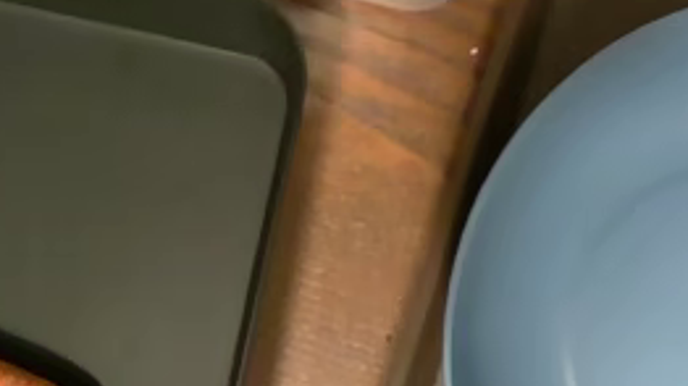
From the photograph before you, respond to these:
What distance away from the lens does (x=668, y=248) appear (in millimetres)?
272

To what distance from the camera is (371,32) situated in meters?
0.291

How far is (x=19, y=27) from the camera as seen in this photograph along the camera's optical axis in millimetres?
296

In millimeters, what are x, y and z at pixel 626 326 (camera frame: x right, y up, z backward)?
(93, -44, -270)

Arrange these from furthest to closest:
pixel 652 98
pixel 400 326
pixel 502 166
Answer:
pixel 400 326 → pixel 652 98 → pixel 502 166

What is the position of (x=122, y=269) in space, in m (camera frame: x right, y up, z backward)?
(-0.071, -0.025, -0.285)

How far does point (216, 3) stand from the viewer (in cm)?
28.4

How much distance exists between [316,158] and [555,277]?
0.287 ft

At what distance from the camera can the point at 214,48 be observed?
0.291 meters

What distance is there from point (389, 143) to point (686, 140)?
0.318 ft

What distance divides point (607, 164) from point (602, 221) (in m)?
0.019

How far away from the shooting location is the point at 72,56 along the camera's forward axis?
29.4 cm

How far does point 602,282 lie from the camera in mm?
271

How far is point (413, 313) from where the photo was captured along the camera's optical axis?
0.916ft

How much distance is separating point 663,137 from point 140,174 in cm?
17.0

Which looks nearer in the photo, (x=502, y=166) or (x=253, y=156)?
(x=502, y=166)

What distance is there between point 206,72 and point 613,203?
0.140 m

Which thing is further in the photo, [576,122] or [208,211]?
[208,211]

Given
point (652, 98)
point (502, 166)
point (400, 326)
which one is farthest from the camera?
point (400, 326)

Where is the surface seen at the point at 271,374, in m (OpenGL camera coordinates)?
(-0.023, -0.060, -0.280)

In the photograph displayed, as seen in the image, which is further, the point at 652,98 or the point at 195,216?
the point at 195,216

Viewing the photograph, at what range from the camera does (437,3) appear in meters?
0.286

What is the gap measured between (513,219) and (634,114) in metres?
0.052
